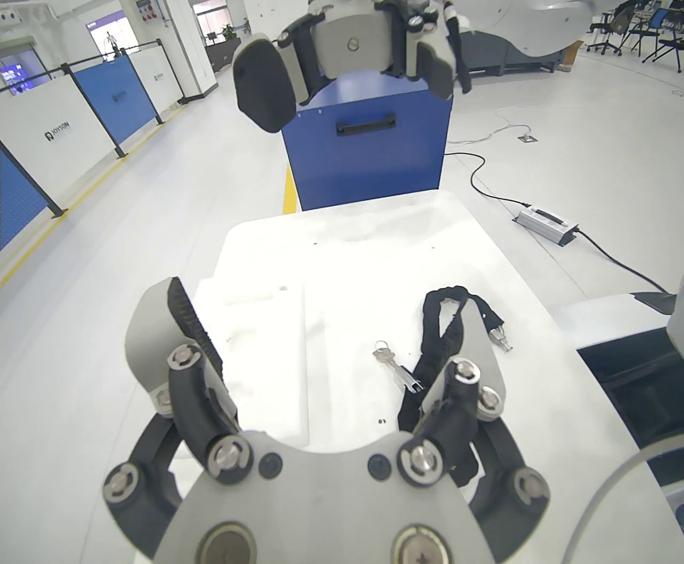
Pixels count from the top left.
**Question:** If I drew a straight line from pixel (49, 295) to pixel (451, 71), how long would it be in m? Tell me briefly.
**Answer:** roughly 2.46 m

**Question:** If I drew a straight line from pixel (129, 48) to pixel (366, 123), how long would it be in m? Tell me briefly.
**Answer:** roughly 5.57 m

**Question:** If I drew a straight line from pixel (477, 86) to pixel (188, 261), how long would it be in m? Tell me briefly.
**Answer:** roughly 3.92 m

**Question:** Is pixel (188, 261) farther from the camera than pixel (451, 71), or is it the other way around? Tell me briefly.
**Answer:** Pixel (188, 261) is the more distant one.

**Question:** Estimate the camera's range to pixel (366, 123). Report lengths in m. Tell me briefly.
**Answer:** Depth: 0.58 m.

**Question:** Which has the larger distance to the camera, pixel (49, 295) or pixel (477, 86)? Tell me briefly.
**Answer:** Pixel (477, 86) sits farther back.

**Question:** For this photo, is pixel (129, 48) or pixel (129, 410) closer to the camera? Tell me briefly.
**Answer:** Pixel (129, 410) is closest.

